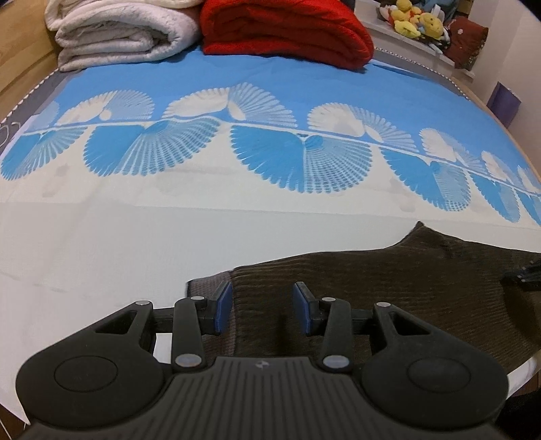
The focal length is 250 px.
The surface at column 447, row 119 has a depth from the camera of 648 millimetres.
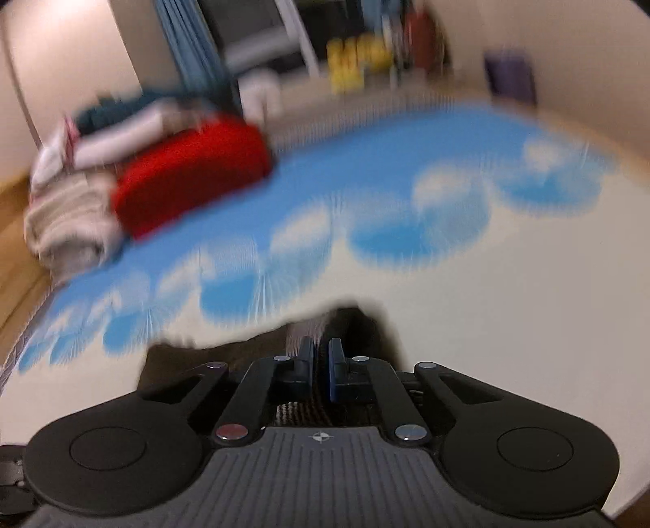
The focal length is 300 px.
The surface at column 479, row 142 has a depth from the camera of 702 millimetres.
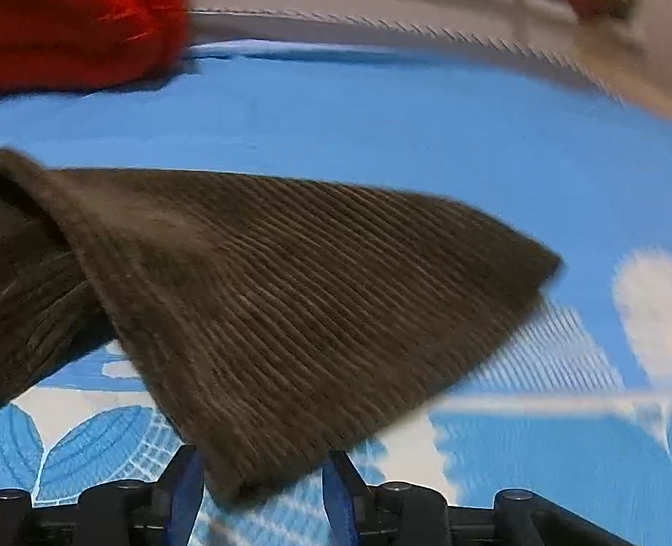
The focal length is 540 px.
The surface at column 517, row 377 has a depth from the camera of 272 millimetres.
